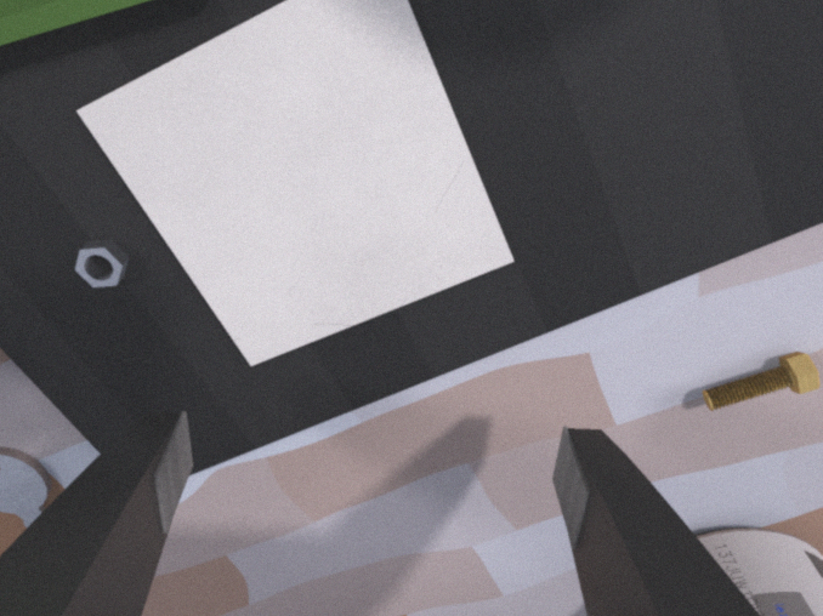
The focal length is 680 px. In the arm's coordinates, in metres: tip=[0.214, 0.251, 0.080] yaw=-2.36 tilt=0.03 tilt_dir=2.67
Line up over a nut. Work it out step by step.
Nut: at (95, 271)
Where the gripper would land: (376, 368)
Offset right in the image ≈ -0.066 m
Offset up in the image ≈ 0.026 m
Image right, in the arm's axes = (cos(yaw), sin(yaw)) = (cos(-2.36), sin(-2.36)) = (-0.710, -0.704)
Image up, in the arm's axes = (-sin(yaw), cos(yaw)) = (0.704, -0.710)
Move = offset right × image right + offset up × image up = -0.066 × (-0.710, -0.704) + 0.026 × (0.704, -0.710) = (0.065, 0.028) m
Target = tip + move = (0.214, 0.251) + (0.065, 0.028) = (0.279, 0.279) m
Distance to move = √(0.065² + 0.028²) = 0.071 m
Lined up before the move (within 0.02 m)? 0.071 ≥ 0.02, so no
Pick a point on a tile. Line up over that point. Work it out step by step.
Tile: at (305, 167)
Where the gripper would land: (376, 368)
Offset right in the image ≈ -0.017 m
Offset up in the image ≈ 0.052 m
Image right, in the arm's axes = (cos(yaw), sin(yaw)) = (cos(-2.36), sin(-2.36)) = (-0.710, -0.704)
Image up, in the arm's axes = (-sin(yaw), cos(yaw)) = (0.704, -0.710)
Move = offset right × image right + offset up × image up = -0.017 × (-0.710, -0.704) + 0.052 × (0.704, -0.710) = (0.049, -0.025) m
Target = tip + move = (0.214, 0.251) + (0.049, -0.025) = (0.263, 0.226) m
Distance to move = √(0.049² + (-0.025)²) = 0.055 m
Lined up before the move (within 0.02 m)? 0.055 ≥ 0.02, so no
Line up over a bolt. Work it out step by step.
Bolt: at (788, 374)
Where the gripper would land: (376, 368)
Offset right in the image ≈ 0.104 m
Offset up in the image ≈ 0.005 m
Image right, in the arm's axes = (cos(yaw), sin(yaw)) = (cos(-2.36), sin(-2.36)) = (-0.710, -0.704)
Image up, in the arm's axes = (-sin(yaw), cos(yaw)) = (0.704, -0.710)
Move = offset right × image right + offset up × image up = 0.104 × (-0.710, -0.704) + 0.005 × (0.704, -0.710) = (-0.070, -0.077) m
Target = tip + move = (0.214, 0.251) + (-0.070, -0.077) = (0.144, 0.174) m
Distance to move = √((-0.070)² + (-0.077)²) = 0.104 m
Lined up before the move (within 0.02 m)? 0.104 ≥ 0.02, so no
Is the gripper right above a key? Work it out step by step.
Key: at (9, 482)
Where the gripper would land: (376, 368)
Offset right in the image ≈ -0.104 m
Offset up in the image ≈ -0.045 m
Image right, in the arm's axes = (cos(yaw), sin(yaw)) = (cos(-2.36), sin(-2.36)) = (-0.710, -0.704)
Image up, in the arm's axes = (-sin(yaw), cos(yaw)) = (0.704, -0.710)
Move = offset right × image right + offset up × image up = -0.104 × (-0.710, -0.704) + (-0.045) × (0.704, -0.710) = (0.042, 0.105) m
Target = tip + move = (0.214, 0.251) + (0.042, 0.105) = (0.256, 0.356) m
Distance to move = √(0.042² + 0.105²) = 0.113 m
Lined up (within 0.02 m)? 0.113 ≥ 0.02, so no
